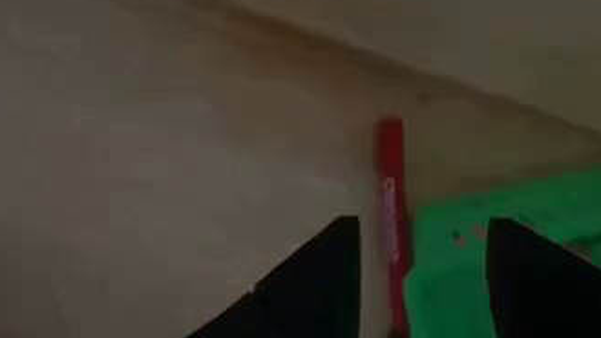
How far does the point at (52, 201) lie from the point of view of this shot in millimeters? Leave out the unit. -> 210
How far does the red crayon near (388, 185) lie from the point of view of this shot in millimeters? Leave out the unit. -> 208
How far does the point at (459, 24) lie from the point of view of this shot in millimeters? Leave out the unit. -> 192
